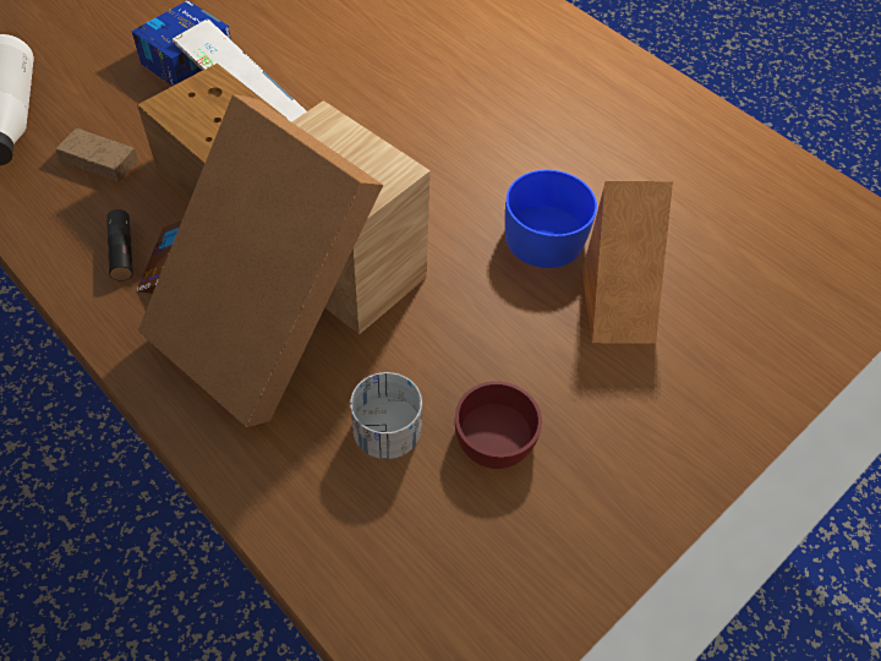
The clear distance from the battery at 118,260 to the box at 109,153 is 49 mm.
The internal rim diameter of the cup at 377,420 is 49 mm.
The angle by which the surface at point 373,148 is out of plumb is 90°.
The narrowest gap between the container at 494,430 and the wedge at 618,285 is 88 mm.
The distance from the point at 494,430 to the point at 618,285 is 152 mm.
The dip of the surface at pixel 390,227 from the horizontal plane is 90°.
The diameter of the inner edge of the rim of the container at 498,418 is 58 mm.
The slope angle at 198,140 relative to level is 0°.
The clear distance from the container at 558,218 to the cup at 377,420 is 170 mm.
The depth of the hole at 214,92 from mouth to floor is 5 mm.
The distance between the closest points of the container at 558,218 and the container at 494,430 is 134 mm.
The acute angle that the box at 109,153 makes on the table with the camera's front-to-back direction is 70°.
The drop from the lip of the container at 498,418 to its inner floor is 23 mm.
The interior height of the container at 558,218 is 40 mm.
